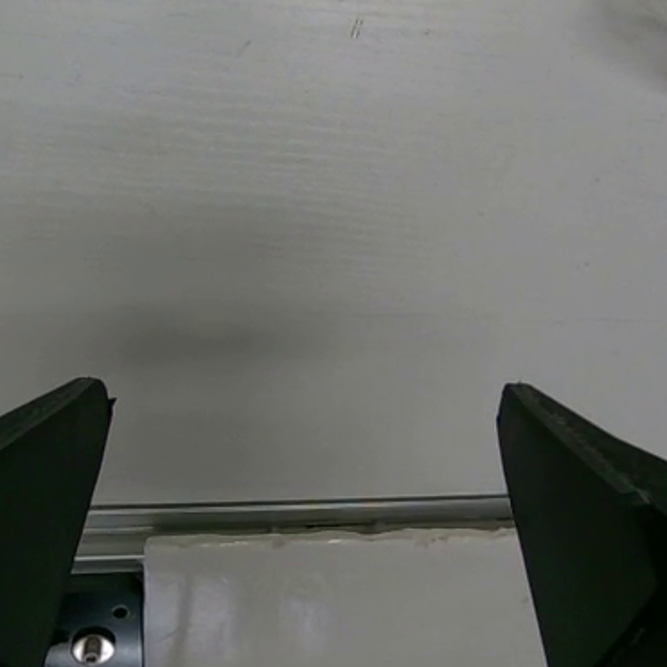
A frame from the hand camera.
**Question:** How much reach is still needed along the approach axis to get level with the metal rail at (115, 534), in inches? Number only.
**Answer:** 1.7

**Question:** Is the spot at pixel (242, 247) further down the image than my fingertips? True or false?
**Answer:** false

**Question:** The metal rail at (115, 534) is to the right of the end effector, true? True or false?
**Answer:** false

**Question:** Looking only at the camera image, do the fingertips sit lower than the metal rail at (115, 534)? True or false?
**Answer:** false

